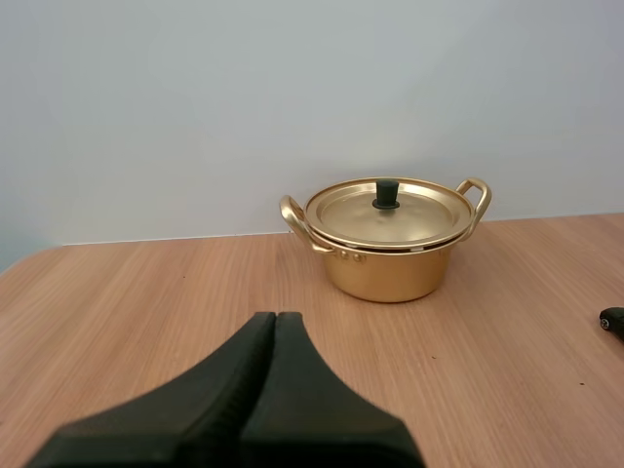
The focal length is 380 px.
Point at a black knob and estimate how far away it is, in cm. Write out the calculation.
Location: (386, 185)
Edges: (386, 179), (386, 209)
Size in pixels = 209 - 179 = 30 px
True size ≈ 2.9 cm
Depth = focal length × true size / size in pixels = 380 × 2.9 / 30 = 36.7 cm
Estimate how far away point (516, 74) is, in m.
0.430
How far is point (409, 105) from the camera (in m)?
0.442
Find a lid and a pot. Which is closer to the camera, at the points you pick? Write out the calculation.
Lid: at (369, 214), depth ≈ 37.7 cm
Pot: at (384, 234), depth ≈ 34.1 cm
Comparison: 34.1 < 37.7
Answer: pot
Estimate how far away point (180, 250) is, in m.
0.487
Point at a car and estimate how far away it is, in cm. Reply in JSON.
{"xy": [607, 314], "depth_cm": 32.1}
